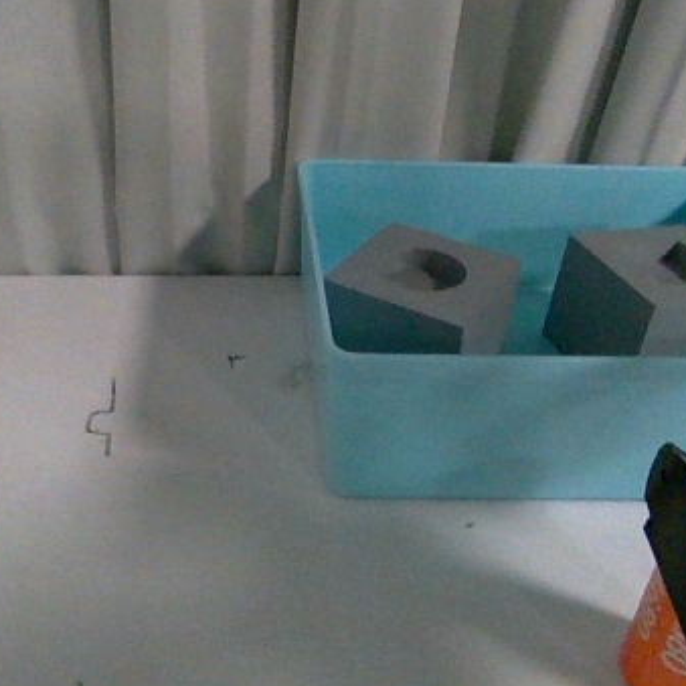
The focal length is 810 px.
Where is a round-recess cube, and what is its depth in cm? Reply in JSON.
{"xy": [421, 292], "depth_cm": 45.8}
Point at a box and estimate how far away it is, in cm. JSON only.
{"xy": [553, 413], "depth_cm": 39.8}
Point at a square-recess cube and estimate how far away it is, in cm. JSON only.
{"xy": [664, 292], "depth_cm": 46.5}
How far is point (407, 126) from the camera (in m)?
0.562
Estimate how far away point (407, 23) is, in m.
0.515
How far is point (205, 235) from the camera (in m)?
0.617
